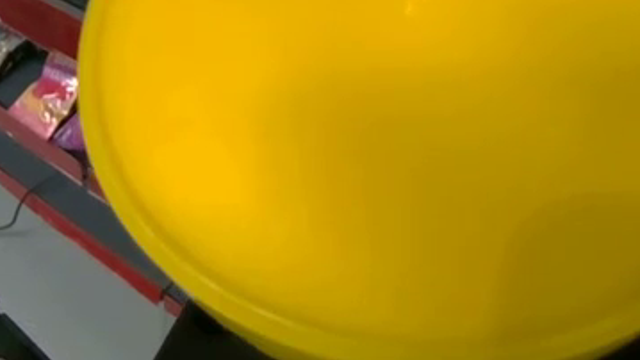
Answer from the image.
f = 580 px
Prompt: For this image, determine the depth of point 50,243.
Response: 1368 millimeters

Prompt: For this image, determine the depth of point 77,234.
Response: 1328 millimeters

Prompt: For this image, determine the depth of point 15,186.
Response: 1423 millimeters

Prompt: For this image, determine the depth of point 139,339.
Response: 1232 millimeters

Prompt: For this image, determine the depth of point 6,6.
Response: 510 millimeters

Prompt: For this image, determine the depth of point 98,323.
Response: 1260 millimeters

